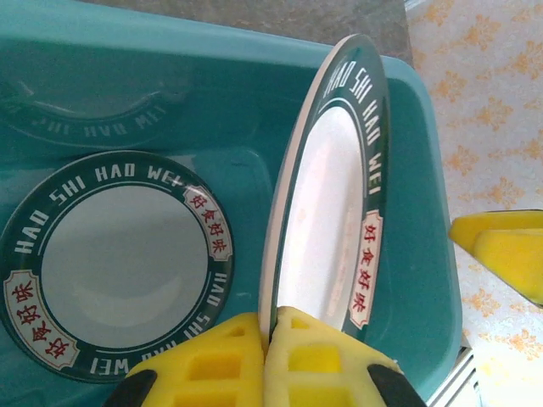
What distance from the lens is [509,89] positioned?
0.553 metres

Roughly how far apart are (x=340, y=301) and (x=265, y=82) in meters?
0.133

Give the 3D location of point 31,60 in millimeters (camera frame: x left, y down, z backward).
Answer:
(75, -46, -105)

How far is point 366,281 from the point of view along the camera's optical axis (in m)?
0.218

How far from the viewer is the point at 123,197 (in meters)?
0.267

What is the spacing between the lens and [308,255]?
158 millimetres

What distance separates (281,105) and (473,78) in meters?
0.534

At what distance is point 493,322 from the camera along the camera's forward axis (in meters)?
0.647

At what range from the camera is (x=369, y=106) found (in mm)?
170

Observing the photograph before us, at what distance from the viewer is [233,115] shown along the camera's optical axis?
23.4 centimetres

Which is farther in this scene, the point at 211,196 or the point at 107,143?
the point at 211,196

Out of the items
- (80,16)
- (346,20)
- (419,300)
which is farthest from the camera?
(346,20)

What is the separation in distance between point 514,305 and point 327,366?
716mm

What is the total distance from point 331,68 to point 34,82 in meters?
0.107

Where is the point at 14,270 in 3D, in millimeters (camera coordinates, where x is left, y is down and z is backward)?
(168, 44, -220)

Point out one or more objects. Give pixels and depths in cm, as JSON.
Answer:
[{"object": "green-rimmed plate", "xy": [327, 212], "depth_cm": 17.4}, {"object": "plastic bin", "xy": [428, 280], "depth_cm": 26.0}]

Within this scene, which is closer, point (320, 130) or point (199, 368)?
point (199, 368)

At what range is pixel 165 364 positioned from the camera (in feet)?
0.213
